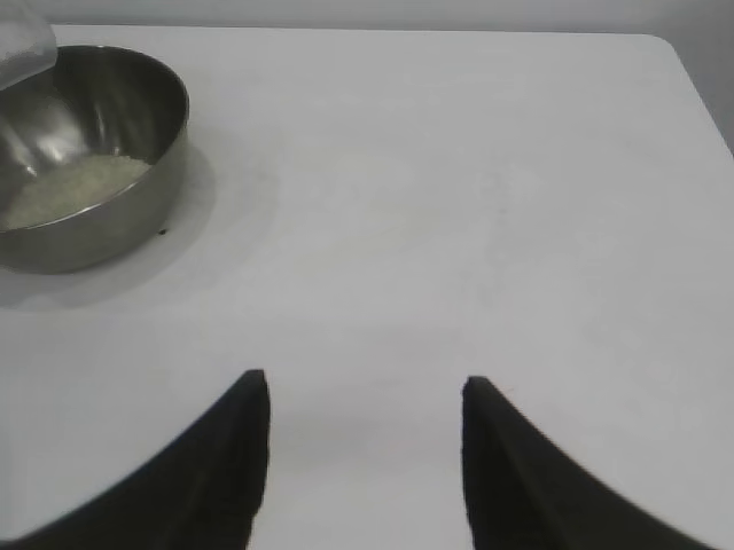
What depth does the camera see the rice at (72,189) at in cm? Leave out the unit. 48.3
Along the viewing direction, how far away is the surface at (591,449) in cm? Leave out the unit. 34.2
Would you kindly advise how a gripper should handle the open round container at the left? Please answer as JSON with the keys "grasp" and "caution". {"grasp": "Pinch the rim with one finger inside and one outside", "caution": "Keep it level so the contents do not spill"}
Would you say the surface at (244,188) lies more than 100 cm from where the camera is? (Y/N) N
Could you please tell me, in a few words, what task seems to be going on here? Possibly pouring grains into a bowl
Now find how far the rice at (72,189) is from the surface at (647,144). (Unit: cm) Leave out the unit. 48.6
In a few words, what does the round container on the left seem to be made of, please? Shiny grey metal, perhaps steel
